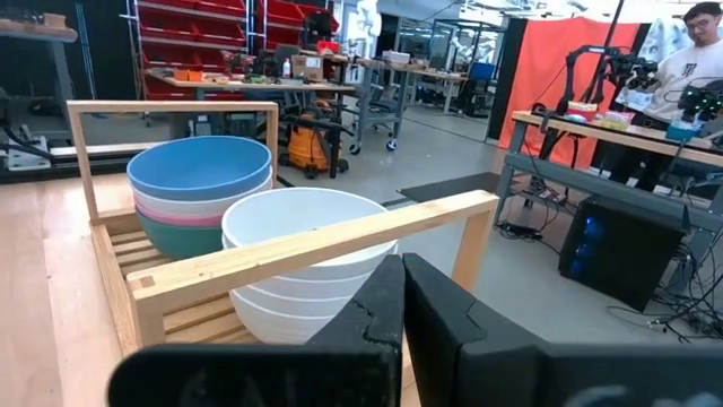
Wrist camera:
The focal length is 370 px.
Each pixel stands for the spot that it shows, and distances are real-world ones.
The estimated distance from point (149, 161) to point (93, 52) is 4.3 meters.
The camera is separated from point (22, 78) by 2.9 meters.
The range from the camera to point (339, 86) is 3.5 meters.
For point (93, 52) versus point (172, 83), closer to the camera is point (172, 83).
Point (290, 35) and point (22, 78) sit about 2.8 meters from each other.
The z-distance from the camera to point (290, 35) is 4.6 meters.
